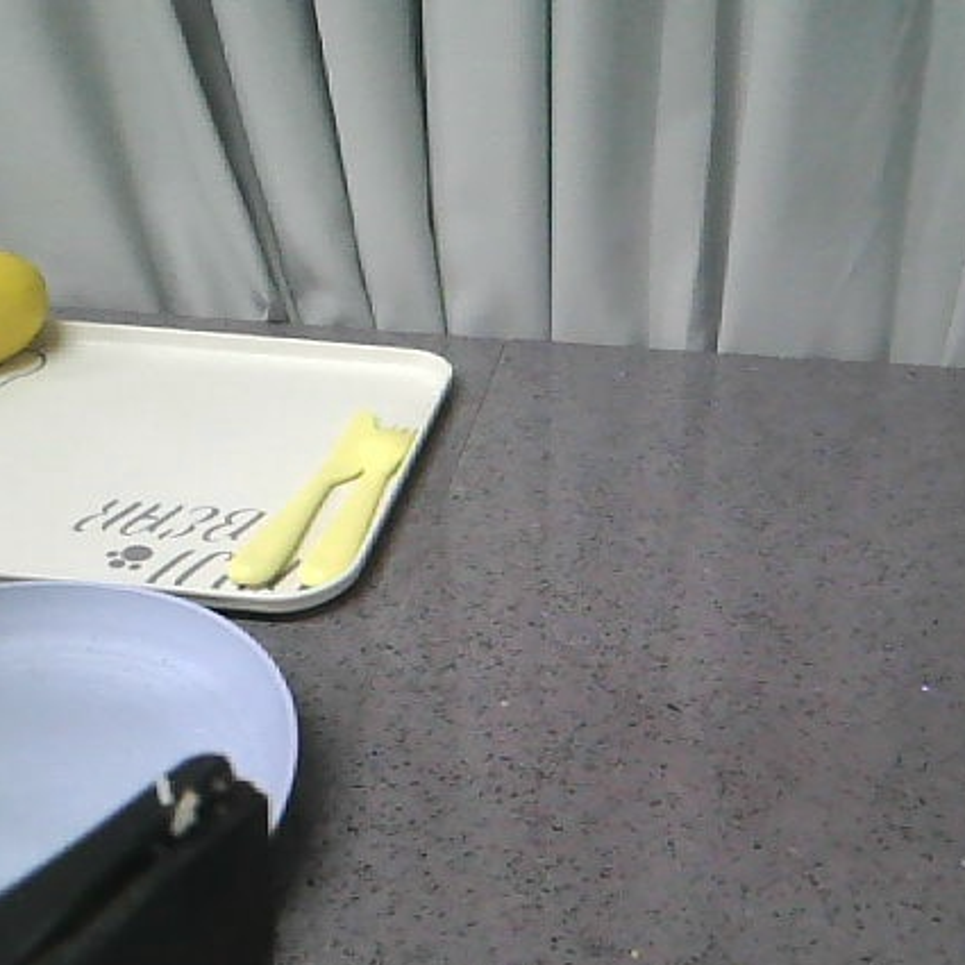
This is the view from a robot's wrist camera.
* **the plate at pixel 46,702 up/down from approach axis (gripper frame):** Down: 0.146 m.
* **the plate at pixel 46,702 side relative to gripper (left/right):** Left.
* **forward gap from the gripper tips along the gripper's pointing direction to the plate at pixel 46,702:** 0.279 m.
